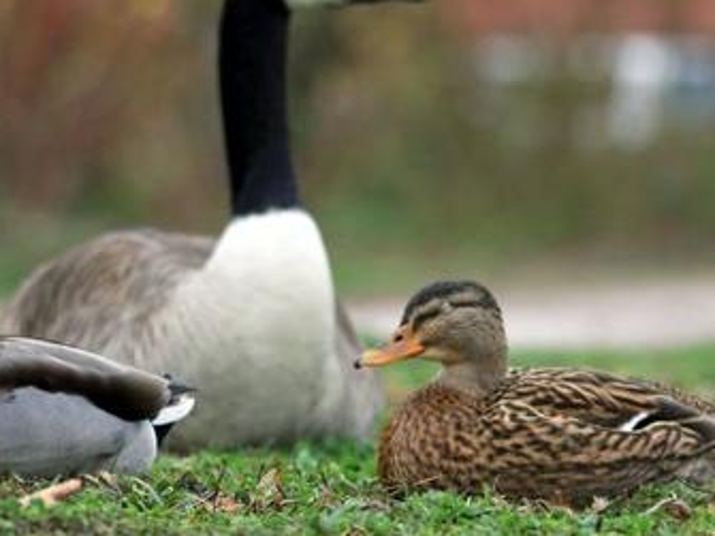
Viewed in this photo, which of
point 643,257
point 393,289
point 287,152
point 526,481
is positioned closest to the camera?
point 526,481

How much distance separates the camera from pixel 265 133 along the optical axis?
21507 millimetres

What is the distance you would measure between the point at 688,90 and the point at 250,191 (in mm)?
45121

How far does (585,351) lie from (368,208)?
86.0 feet

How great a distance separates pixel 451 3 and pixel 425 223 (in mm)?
4072

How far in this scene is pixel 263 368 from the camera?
2022 centimetres

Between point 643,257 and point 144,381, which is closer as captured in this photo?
point 144,381

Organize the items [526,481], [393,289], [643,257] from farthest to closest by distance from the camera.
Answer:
[643,257], [393,289], [526,481]

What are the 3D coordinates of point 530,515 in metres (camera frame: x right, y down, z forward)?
(0.56, 0.81, 15.88)

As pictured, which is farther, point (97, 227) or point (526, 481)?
point (97, 227)

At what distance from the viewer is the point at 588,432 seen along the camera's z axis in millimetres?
16927

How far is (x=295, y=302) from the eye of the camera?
2022cm

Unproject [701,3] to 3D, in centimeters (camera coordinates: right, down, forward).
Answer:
(477, -367, 6754)

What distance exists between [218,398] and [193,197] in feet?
120

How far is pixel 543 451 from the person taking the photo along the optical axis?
16.8 metres

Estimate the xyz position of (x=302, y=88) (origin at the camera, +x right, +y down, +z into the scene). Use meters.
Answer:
(-0.68, -2.21, 59.91)

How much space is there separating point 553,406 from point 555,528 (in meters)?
1.74

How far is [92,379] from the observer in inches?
660

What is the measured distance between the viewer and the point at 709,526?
640 inches

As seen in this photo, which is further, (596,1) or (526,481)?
(596,1)

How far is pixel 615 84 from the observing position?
61.4m

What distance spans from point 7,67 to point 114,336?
3503cm

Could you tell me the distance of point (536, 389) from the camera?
1739 centimetres
